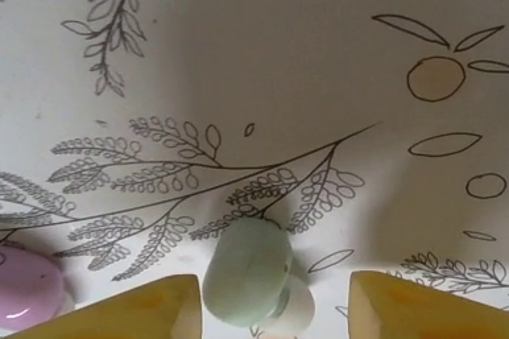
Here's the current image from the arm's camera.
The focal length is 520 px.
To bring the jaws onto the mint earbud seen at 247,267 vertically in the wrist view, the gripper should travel 0.7 cm up.
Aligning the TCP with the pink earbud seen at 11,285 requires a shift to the left.
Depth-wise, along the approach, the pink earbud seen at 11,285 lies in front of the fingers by 1.0 cm.
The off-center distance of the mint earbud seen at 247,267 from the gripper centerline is 0.5 cm to the left.
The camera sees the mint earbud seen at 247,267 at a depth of 9.0 cm.
